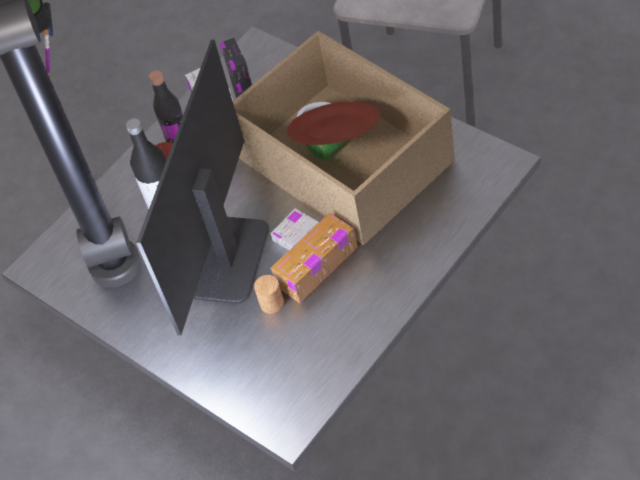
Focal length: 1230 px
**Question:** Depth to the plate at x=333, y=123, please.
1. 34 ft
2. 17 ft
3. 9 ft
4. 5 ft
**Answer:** 3. 9 ft

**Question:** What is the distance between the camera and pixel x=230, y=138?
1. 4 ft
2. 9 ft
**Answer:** 2. 9 ft

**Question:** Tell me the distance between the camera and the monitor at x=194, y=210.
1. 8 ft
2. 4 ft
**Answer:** 1. 8 ft

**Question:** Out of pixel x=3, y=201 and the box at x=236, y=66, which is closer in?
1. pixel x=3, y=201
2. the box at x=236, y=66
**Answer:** 2. the box at x=236, y=66

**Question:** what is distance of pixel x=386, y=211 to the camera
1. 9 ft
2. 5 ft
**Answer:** 1. 9 ft

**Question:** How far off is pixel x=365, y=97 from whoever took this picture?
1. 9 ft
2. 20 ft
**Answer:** 1. 9 ft

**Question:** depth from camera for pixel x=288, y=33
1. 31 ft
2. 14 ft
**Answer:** 2. 14 ft

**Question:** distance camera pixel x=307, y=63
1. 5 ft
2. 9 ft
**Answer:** 2. 9 ft

